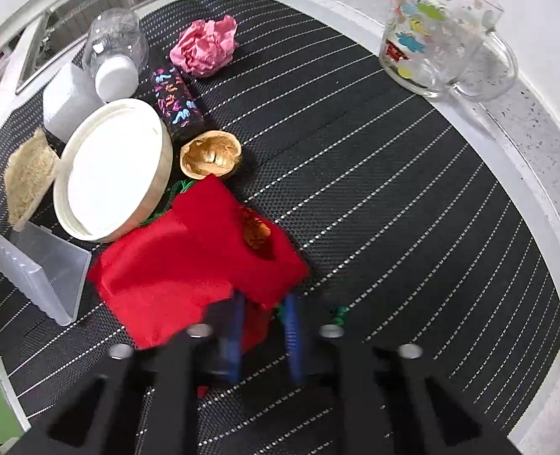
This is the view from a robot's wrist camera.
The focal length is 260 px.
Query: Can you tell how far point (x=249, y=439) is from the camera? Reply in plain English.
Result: The range from the camera to point (x=249, y=439) is 4.1 inches.
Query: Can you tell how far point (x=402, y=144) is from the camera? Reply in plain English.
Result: The range from the camera to point (x=402, y=144) is 6.4 inches.
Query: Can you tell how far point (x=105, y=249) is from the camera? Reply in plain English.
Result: The range from the camera to point (x=105, y=249) is 5.3 inches.
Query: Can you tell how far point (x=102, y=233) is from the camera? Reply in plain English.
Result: The range from the camera to point (x=102, y=233) is 4.6 inches.
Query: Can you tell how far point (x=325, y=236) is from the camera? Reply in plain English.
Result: The range from the camera to point (x=325, y=236) is 5.5 inches.
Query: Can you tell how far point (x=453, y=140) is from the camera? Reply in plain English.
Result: The range from the camera to point (x=453, y=140) is 6.5 inches.
